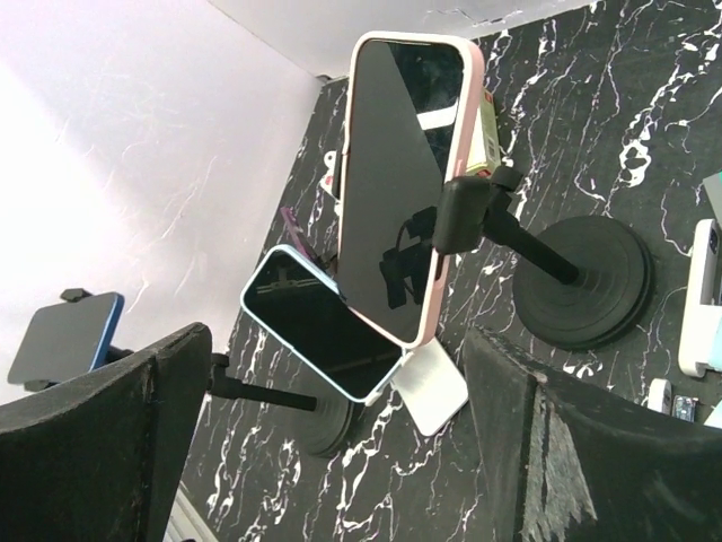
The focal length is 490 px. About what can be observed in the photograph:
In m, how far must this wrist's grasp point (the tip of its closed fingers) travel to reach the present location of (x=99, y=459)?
0.076

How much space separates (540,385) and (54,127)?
768 millimetres

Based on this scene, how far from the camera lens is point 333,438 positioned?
52.7 centimetres

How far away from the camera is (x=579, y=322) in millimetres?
374

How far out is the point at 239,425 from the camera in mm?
699

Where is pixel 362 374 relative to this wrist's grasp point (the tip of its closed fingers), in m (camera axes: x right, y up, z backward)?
(0.009, -0.072, -0.283)

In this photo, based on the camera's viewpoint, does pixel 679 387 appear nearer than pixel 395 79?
No

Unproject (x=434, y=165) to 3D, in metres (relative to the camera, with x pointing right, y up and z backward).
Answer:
(0.033, 0.047, -0.220)

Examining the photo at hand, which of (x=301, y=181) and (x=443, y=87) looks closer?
(x=443, y=87)

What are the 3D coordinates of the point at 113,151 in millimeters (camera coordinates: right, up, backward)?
(-364, 175, -717)

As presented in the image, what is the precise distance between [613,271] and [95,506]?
0.373 m

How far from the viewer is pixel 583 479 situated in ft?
0.233

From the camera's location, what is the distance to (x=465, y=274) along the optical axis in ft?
1.611

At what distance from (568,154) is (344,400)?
33.5 centimetres

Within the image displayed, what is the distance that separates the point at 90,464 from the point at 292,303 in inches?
14.03

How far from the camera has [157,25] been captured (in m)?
0.733

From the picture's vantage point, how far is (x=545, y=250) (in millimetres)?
349

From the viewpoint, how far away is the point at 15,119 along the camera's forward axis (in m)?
0.641

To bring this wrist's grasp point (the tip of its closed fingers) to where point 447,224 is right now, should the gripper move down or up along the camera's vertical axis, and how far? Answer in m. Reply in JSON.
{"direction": "up", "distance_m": 0.040}

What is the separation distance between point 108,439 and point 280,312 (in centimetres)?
35.6

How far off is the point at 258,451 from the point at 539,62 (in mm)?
576

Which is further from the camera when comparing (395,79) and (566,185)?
(566,185)

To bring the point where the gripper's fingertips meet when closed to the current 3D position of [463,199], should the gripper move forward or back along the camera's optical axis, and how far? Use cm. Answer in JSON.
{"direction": "forward", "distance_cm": 6.4}

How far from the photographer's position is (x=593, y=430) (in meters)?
0.069

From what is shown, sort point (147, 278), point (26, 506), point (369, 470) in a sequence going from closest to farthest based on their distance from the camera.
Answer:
point (26, 506)
point (369, 470)
point (147, 278)

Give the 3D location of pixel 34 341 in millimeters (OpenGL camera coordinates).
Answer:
(-283, -61, -419)

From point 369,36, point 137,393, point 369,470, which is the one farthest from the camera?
point 369,470
